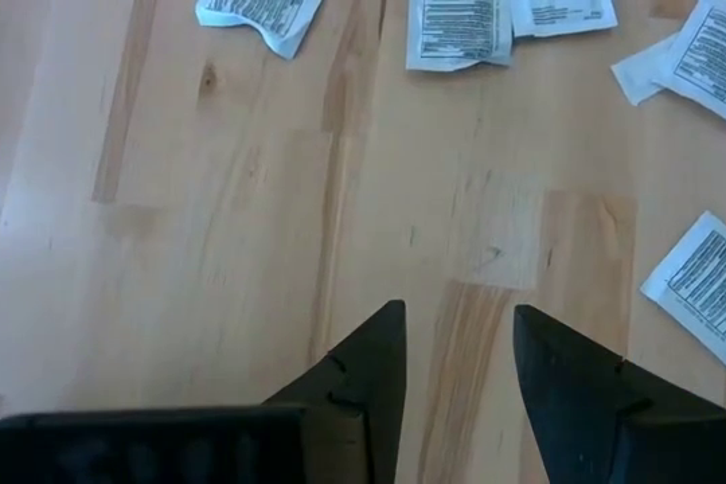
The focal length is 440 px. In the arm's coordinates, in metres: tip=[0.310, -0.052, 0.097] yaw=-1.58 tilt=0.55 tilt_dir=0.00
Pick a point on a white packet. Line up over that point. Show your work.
White packet: pixel (461, 35)
Spot straight below the gripper: (448, 328)
Error right in the picture: about 0.007 m
Error up in the picture: about 0.140 m
Picture right, in the arm's axes = (cos(yaw), sin(yaw)) = (cos(-1.58), sin(-1.58)) = (-0.009, -1.000)
Picture up, in the arm's axes = (-sin(yaw), cos(yaw)) = (1.000, -0.009)
Move = error right * picture right + error up * picture up = 0.007 * (-0.009, -1.000) + 0.140 * (1.000, -0.009) = (0.140, -0.008) m
New position = tip + move = (0.310, -0.052) + (0.140, -0.008) = (0.450, -0.060) m
Length of the move = sqrt(0.140^2 + (-0.008)^2) = 0.140 m
Lined up to begin with (within 0.02 m)? 0.140 >= 0.02, so no
